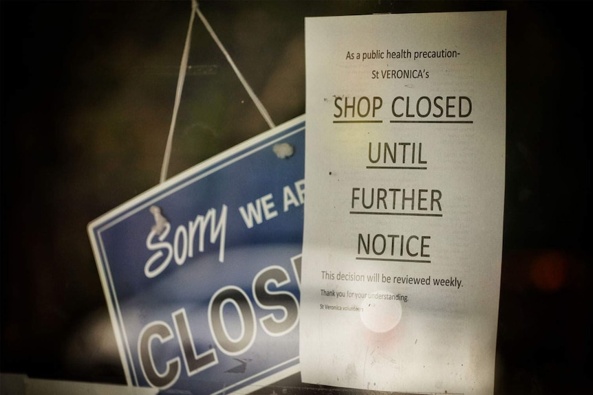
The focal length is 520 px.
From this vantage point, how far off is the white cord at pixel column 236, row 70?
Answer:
44.9 cm.
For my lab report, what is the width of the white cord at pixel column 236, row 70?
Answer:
0.3 cm.
